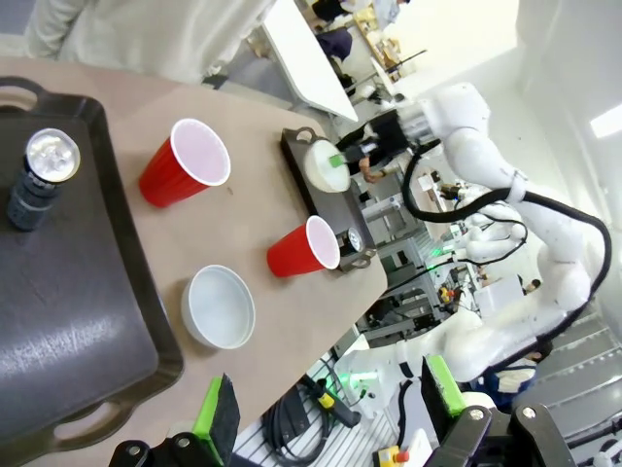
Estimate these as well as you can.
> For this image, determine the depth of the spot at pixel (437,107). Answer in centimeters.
55.0 centimetres
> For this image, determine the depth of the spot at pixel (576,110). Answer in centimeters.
258.6 centimetres
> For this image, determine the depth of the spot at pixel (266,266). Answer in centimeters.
61.4 centimetres
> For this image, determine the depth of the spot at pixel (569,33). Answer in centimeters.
212.6 centimetres
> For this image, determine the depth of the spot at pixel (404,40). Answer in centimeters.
336.9 centimetres
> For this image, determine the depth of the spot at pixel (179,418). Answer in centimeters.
36.5 centimetres
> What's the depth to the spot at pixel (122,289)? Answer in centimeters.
35.5 centimetres
